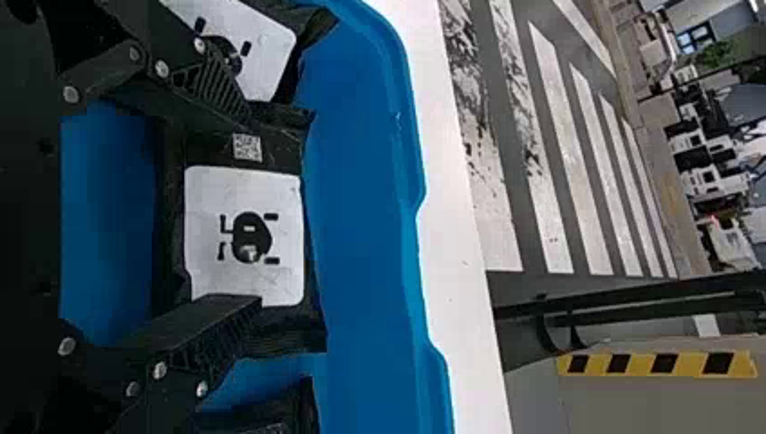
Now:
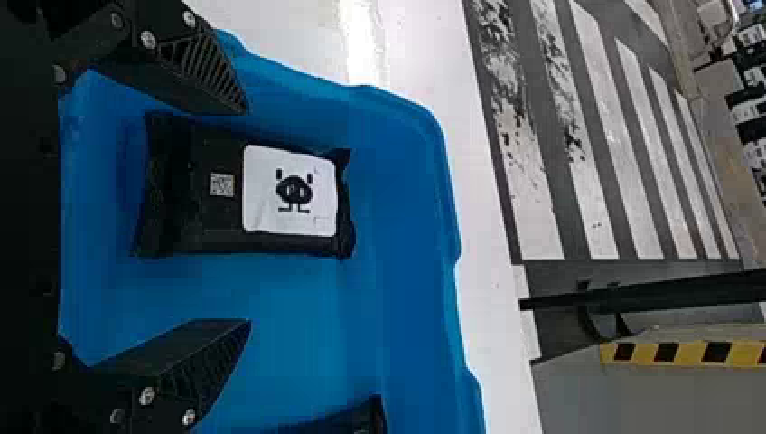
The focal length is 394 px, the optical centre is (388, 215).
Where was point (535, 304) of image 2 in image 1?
[497, 314]
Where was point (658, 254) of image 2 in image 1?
[608, 270]
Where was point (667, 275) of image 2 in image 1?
[617, 291]
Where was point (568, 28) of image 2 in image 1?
[527, 49]
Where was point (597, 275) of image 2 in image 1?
[553, 289]
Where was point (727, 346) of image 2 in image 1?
[673, 357]
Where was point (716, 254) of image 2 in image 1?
[658, 272]
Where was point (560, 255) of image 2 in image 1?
[519, 267]
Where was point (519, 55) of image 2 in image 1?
[482, 69]
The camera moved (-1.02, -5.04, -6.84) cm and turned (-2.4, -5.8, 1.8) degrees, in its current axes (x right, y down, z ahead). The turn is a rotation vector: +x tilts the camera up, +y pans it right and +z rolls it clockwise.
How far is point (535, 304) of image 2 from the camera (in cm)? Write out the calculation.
Same point in image 1: (497, 314)
Lens distortion: small
With the camera's turn undone = (497, 314) rotated by (2.4, 5.8, -1.8) degrees = (543, 296)
Parallax in x = 543 - 535 = 8 px, too small to triangulate
Estimated depth ≈ 155.2 cm
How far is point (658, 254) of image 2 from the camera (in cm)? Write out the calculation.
Same point in image 1: (608, 270)
Lens distortion: small
With the camera's turn undone = (608, 270) rotated by (2.4, 5.8, -1.8) degrees = (664, 248)
Parallax in x = 664 - 658 = 6 px, too small to triangulate
Estimated depth ≈ 303.6 cm
